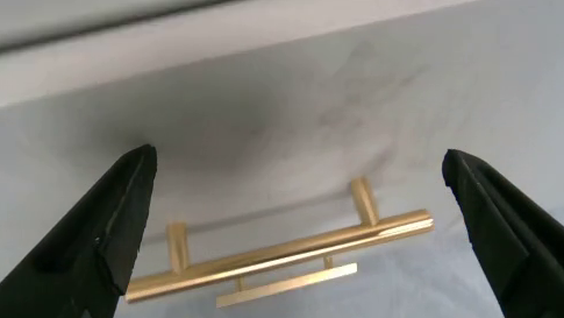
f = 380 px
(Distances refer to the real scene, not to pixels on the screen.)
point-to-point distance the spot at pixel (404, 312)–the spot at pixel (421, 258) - 9.2 centimeters
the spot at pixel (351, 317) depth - 60.7 centimeters
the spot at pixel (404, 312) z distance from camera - 60.4 centimeters
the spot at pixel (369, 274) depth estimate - 63.0 centimeters
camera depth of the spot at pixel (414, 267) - 63.0 centimeters
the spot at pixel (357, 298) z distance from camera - 61.7 centimeters
